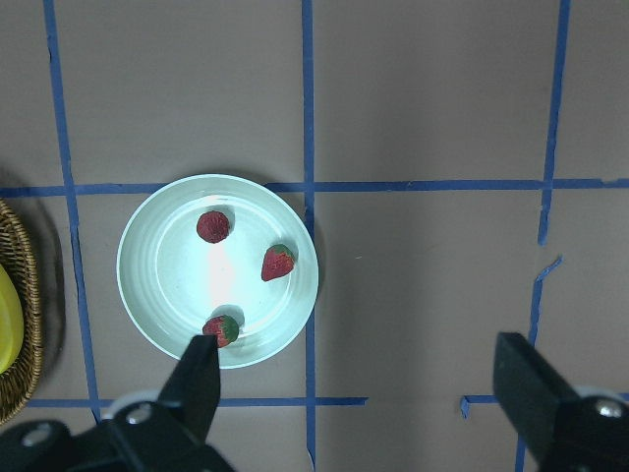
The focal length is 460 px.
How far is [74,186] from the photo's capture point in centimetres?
46.7

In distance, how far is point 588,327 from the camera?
1.677 feet

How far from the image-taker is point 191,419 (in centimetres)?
11.5

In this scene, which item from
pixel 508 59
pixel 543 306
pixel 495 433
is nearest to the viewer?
pixel 508 59

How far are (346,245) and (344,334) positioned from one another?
0.339 feet

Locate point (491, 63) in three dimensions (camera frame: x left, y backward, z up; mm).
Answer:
(-163, -441, 165)

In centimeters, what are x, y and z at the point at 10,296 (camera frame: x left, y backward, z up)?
(30.4, -44.6, -6.0)

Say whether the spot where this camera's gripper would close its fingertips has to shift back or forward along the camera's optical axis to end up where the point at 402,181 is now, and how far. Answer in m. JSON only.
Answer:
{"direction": "forward", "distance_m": 0.310}

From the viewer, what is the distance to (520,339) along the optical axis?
13.7 cm

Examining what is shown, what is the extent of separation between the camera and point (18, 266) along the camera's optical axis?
468mm

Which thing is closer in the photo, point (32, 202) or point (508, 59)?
point (508, 59)

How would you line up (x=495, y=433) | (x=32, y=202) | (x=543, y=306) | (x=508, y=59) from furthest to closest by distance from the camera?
1. (x=495, y=433)
2. (x=543, y=306)
3. (x=32, y=202)
4. (x=508, y=59)

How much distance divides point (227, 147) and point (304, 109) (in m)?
0.085

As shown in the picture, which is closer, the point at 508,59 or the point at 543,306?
the point at 508,59

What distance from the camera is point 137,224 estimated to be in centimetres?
45.7

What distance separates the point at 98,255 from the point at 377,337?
313 millimetres

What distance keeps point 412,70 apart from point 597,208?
0.242 metres

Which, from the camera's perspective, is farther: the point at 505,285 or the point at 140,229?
the point at 505,285

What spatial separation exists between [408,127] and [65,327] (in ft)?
1.398

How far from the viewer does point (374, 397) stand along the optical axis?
531 millimetres

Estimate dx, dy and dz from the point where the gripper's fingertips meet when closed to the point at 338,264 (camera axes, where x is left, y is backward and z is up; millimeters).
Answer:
(-6, -331, 7)

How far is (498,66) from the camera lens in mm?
442

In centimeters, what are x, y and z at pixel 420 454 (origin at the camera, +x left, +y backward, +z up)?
(-11.7, -55.1, -26.5)

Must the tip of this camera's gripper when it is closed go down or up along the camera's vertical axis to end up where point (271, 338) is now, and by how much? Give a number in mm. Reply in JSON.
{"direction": "down", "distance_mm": 73}

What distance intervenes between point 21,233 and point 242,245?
0.215m

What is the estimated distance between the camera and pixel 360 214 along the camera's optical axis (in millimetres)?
477

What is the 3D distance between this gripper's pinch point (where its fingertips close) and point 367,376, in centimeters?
38.7
